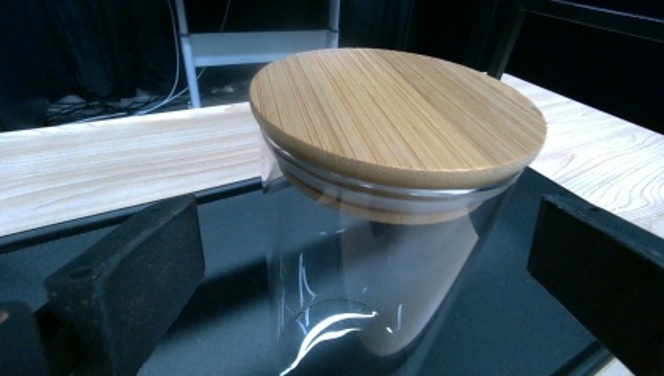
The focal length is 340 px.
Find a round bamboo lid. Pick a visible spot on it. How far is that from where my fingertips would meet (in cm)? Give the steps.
Where the fingertips would meet: at (363, 207), depth ≈ 11.2 cm
Round bamboo lid: at (395, 118), depth ≈ 7.0 cm
Ahead = object depth - fingertip depth = 7.0 - 11.2 = -4.2 cm
Right of the fingertips ≈ 0.3 cm
Down from the fingertips ≈ -2.1 cm
Total distance = √(ahead² + right² + down²) = √((-4.2)² + 0.3² + (-2.1)²) = 4.7 cm
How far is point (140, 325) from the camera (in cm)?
6.6
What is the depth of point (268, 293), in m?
0.180
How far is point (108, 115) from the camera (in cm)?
160.1
